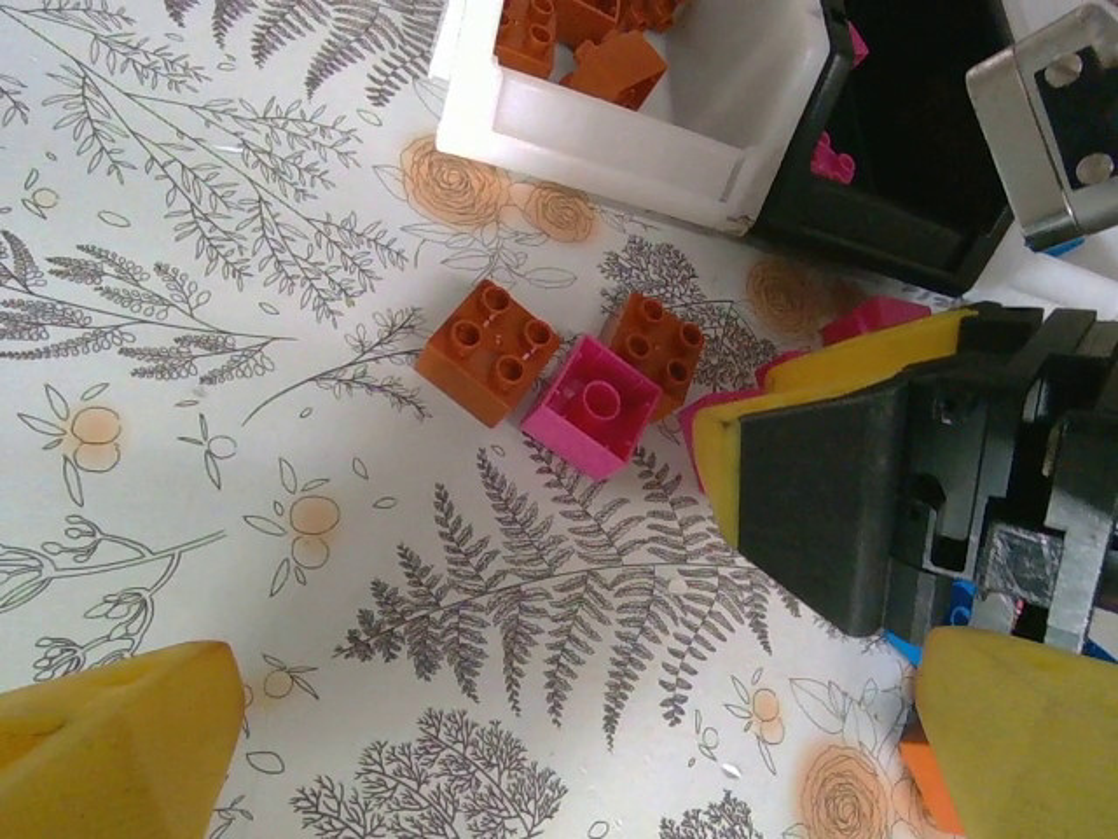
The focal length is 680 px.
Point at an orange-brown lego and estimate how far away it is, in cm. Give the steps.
Location: (661, 345)
Edge pixels: (629, 299), (685, 390)
Size in pixels = sqrt((685 - 629)^2 + (390 - 299)^2) = 107 px
Real size: about 3.7 cm
Distance from the camera = focal length * real size / size in pixels = 680 * 3.7 / 107 = 23.5 cm
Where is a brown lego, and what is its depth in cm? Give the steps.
Location: (491, 348)
Edge pixels: (453, 397), (524, 308)
Size in pixels = sqrt((524 - 453)^2 + (397 - 308)^2) = 114 px
Real size: about 3.5 cm
Distance from the camera = focal length * real size / size in pixels = 680 * 3.5 / 114 = 20.9 cm
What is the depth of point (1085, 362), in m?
0.131
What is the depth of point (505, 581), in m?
0.202
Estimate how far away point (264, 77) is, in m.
0.225
